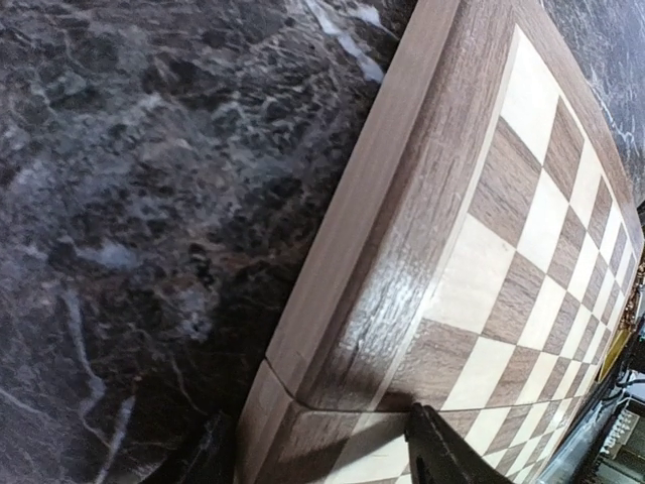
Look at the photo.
Roughly how much farther back than point <473, 137> is point <237, 384> (meters)? Number only.
0.021
Judging from the image, how far is point <237, 384> from point <111, 316> (meters)? Number only.
0.041
Say how far point <439, 381> is from point <401, 393>. I need it in meters. Number only.
0.015
